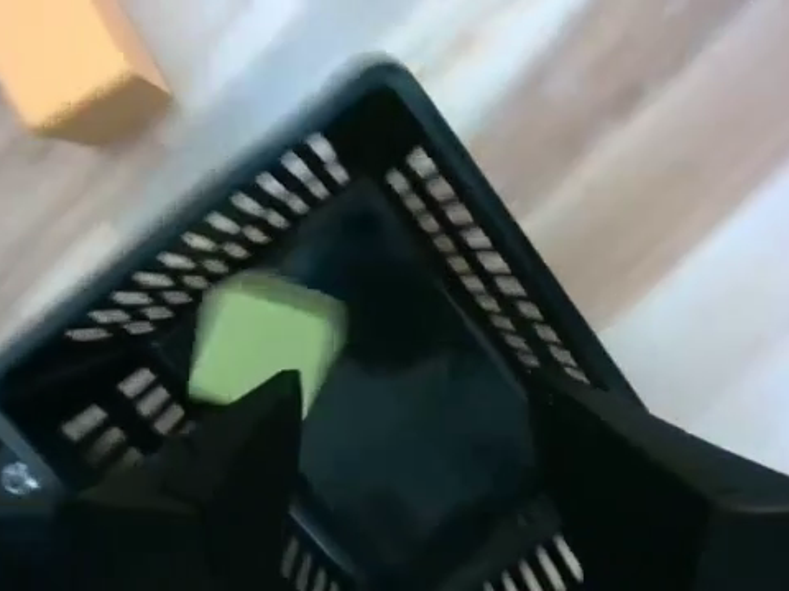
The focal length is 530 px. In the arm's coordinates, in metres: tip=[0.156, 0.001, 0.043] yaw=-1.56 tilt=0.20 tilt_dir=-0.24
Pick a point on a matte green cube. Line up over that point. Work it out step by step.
Matte green cube: pixel (258, 342)
Where the gripper would land: (390, 337)
Offset right in the image: about -0.035 m
Offset up in the image: about 0.006 m
Image right, in the arm's axes = (cos(yaw), sin(yaw)) = (cos(-1.56), sin(-1.56)) = (0.011, -1.000)
Image up, in the arm's axes = (-sin(yaw), cos(yaw)) = (1.000, 0.011)
Move = offset right * image right + offset up * image up = -0.035 * (0.011, -1.000) + 0.006 * (1.000, 0.011) = (0.006, 0.035) m
Goal = tip + move = (0.156, 0.001) + (0.006, 0.035) = (0.162, 0.036) m
Length of the move = sqrt(0.006^2 + 0.035^2) = 0.036 m
Lined up already (within 0.02 m)? 0.036 >= 0.02, so no
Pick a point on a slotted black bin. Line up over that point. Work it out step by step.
Slotted black bin: pixel (375, 247)
Where the gripper would land: (390, 337)
Offset right in the image: about -0.005 m
Offset up in the image: about 0.027 m
Image right, in the arm's axes = (cos(yaw), sin(yaw)) = (cos(-1.56), sin(-1.56)) = (0.011, -1.000)
Image up, in the arm's axes = (-sin(yaw), cos(yaw)) = (1.000, 0.011)
Move = offset right * image right + offset up * image up = -0.005 * (0.011, -1.000) + 0.027 * (1.000, 0.011) = (0.027, 0.005) m
Goal = tip + move = (0.156, 0.001) + (0.027, 0.005) = (0.183, 0.006) m
Length of the move = sqrt(0.027^2 + 0.005^2) = 0.027 m
Lined up already (within 0.02 m)? 0.027 >= 0.02, so no
